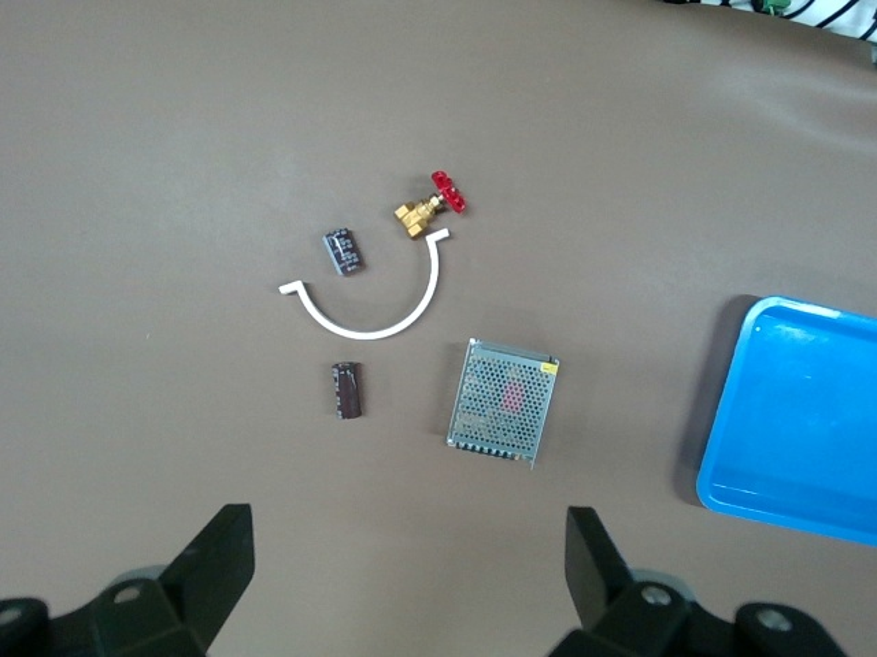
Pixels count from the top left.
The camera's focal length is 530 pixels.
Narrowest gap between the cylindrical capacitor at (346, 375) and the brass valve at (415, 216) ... 15.4 centimeters
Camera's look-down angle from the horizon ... 84 deg
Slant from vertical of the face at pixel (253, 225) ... 90 deg
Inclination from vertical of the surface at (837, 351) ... 90 deg
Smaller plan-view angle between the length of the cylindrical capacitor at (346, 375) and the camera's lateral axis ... 86 deg
